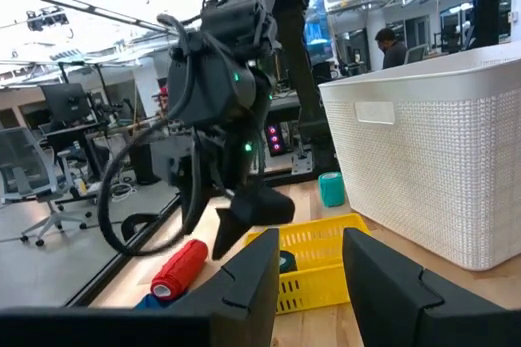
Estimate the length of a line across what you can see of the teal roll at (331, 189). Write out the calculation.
Actual size ≈ 6.6 cm
Endpoints: (329, 172), (334, 206)
Size in pixels = √((334 - 329)² + (206 - 172)²) = 34 px
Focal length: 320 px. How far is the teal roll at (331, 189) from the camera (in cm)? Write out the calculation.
Distance from the camera = focal length × actual size / size in pixels = 320 × 6.6 / 34 = 62.1 cm
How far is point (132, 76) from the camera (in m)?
4.752
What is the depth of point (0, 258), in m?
2.973
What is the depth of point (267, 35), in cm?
31.4
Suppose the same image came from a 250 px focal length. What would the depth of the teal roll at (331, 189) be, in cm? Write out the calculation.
Distance from the camera = focal length × actual size / size in pixels = 250 × 6.6 / 34 = 48.5 cm
